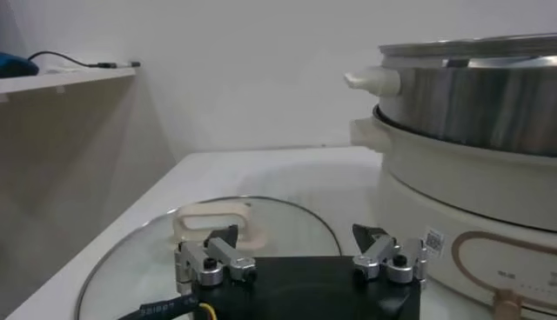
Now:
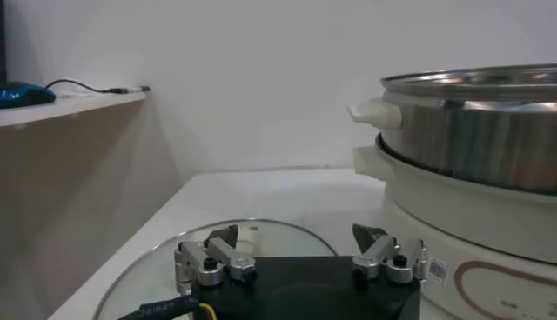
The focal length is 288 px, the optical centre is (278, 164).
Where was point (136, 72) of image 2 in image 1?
[125, 47]
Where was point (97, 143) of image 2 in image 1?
[87, 122]
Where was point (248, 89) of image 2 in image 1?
[242, 64]
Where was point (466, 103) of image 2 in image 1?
[471, 61]
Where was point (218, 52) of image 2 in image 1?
[211, 25]
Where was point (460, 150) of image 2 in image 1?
[462, 114]
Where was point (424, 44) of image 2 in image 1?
[425, 17]
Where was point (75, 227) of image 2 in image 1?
[67, 208]
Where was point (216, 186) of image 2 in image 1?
[209, 165]
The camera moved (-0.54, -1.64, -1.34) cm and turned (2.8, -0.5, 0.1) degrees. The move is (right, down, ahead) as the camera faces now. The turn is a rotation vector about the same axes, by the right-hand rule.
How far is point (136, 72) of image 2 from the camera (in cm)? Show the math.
Match in image 1: (125, 47)
Lens distortion: small
Corrected for the turn = (125, 47) rotated by (-2.8, 0.5, -0.1) degrees = (131, 64)
Parallax in y = 64 − 72 = -8 px, too small to triangulate
Estimated depth ≈ 67.8 cm
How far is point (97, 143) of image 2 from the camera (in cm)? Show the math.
Match in image 1: (87, 122)
Lens distortion: small
Corrected for the turn = (87, 122) rotated by (-2.8, 0.5, -0.1) degrees = (92, 137)
Parallax in y = 137 − 143 = -6 px, too small to triangulate
Estimated depth ≈ 74.7 cm
